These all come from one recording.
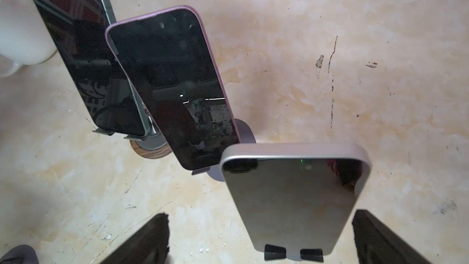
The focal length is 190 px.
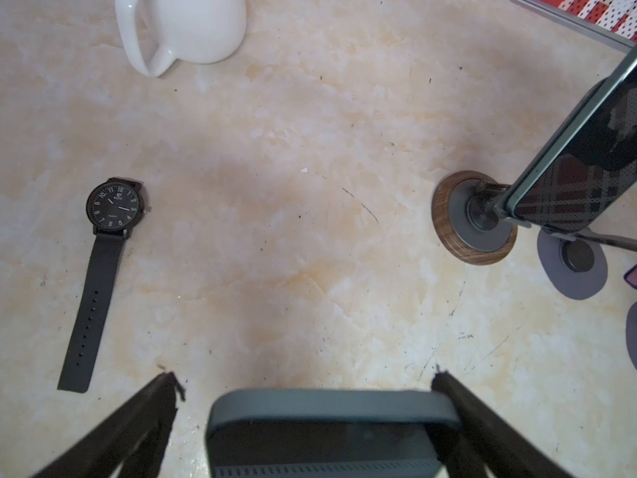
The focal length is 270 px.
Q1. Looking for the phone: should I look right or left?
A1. right

